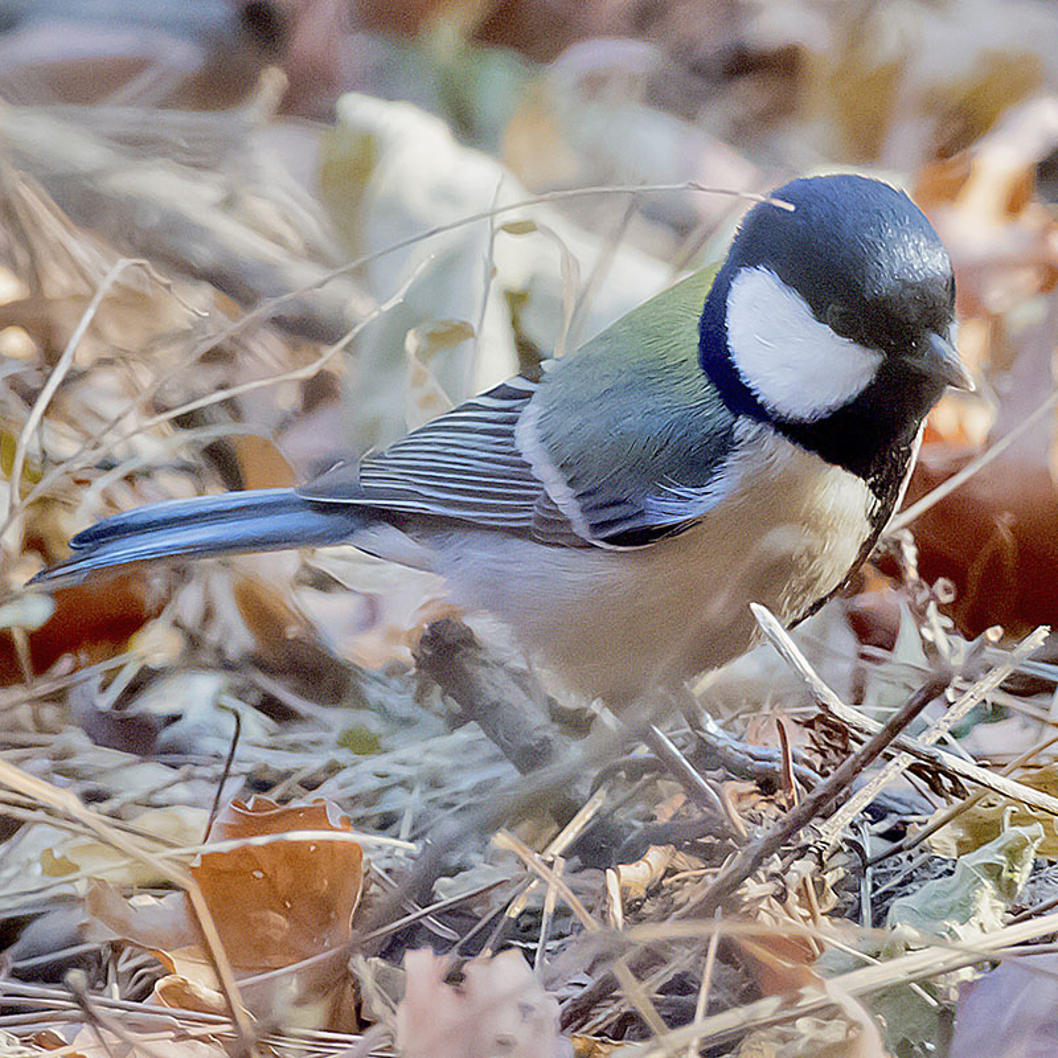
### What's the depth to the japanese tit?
28 centimetres

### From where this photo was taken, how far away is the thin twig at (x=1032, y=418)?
29 centimetres

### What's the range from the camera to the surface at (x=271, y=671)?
31 centimetres

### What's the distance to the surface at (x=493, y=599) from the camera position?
30 centimetres

